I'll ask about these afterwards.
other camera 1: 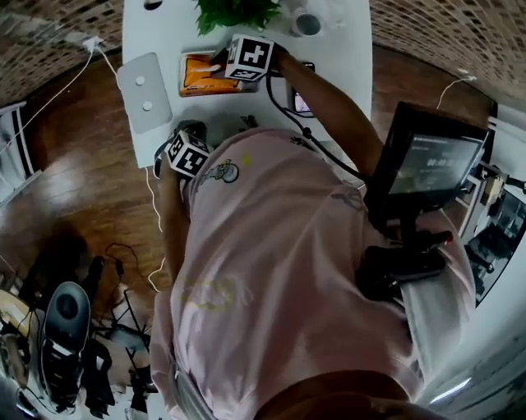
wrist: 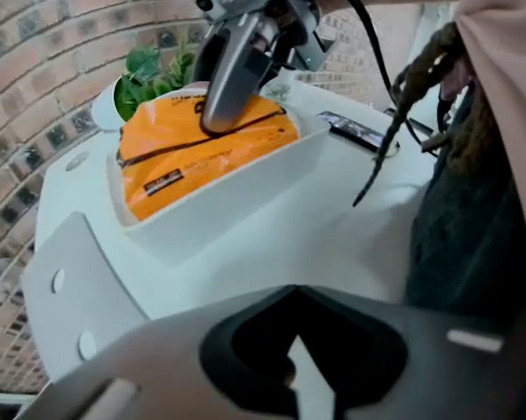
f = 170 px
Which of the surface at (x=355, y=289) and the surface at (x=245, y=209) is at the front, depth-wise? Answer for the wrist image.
surface at (x=355, y=289)
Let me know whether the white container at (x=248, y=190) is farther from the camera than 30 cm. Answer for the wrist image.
No
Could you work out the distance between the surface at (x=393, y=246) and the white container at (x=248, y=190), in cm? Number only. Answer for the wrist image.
16.0
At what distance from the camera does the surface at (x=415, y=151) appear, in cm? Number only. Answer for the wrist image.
27.8
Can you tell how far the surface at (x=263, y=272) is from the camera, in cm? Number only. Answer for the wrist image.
13.6
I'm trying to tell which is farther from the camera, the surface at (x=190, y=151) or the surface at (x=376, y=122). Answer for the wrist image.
surface at (x=376, y=122)
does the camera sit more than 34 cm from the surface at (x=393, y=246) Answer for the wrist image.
No
